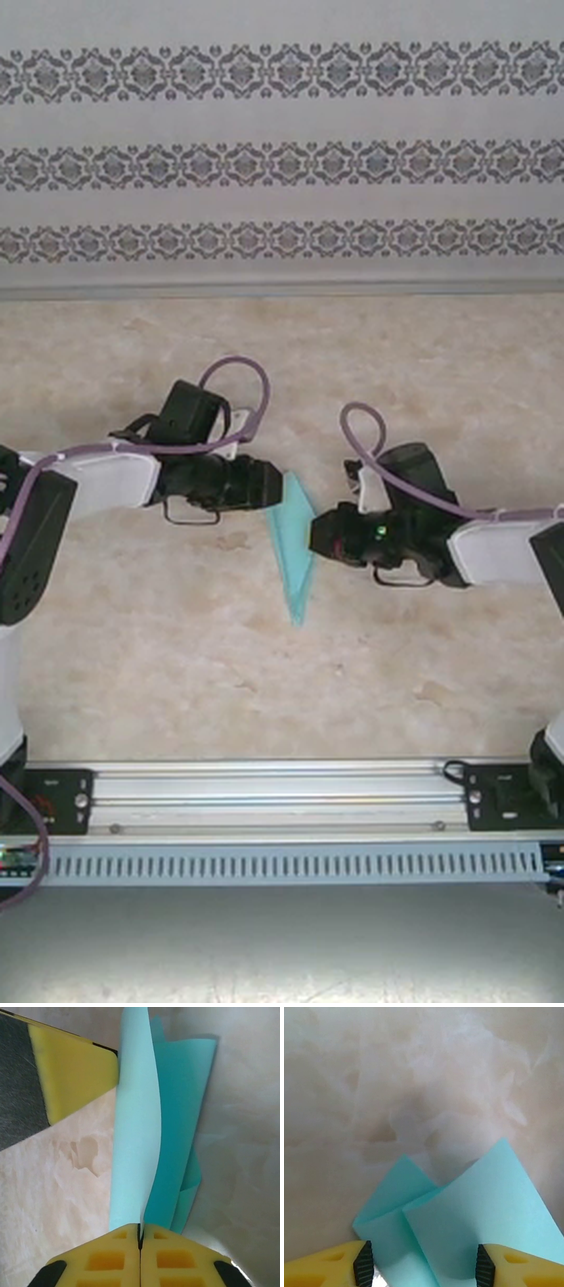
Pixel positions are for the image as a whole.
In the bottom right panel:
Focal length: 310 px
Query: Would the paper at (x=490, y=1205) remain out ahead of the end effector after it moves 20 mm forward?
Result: yes
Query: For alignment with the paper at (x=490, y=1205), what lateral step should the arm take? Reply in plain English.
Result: It's 27 mm right.
